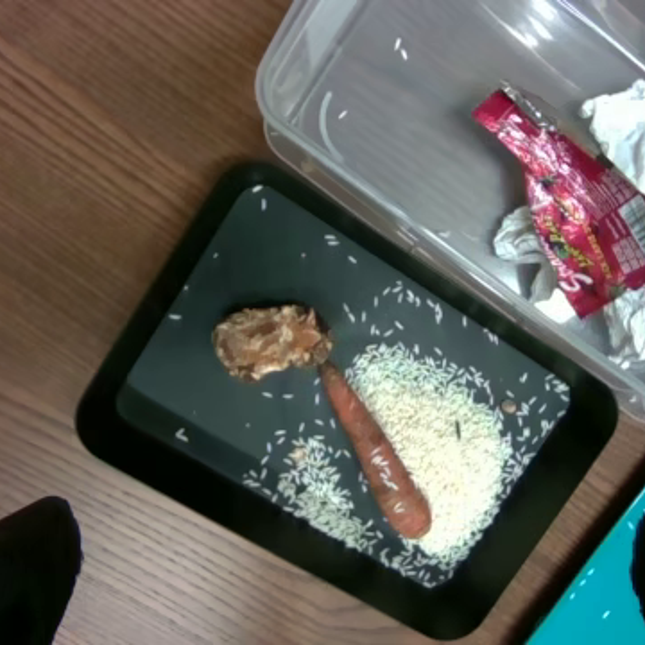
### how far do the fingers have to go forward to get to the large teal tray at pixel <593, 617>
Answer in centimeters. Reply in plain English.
The large teal tray at pixel <593, 617> is 20.5 centimeters ahead.

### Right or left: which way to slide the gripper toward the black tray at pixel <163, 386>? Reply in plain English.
Pretty sure it's left.

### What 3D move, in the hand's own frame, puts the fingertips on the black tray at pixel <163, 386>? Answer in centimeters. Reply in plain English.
In the end effector's own frame, reaching the black tray at pixel <163, 386> takes a move of 11.9 centimeters left, 11.6 centimeters down and 22.9 centimeters forward.

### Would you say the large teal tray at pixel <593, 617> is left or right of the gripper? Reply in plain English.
Going by the photo, right.

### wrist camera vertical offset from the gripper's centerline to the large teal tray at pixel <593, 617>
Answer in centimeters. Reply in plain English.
Move 29.3 centimeters down.

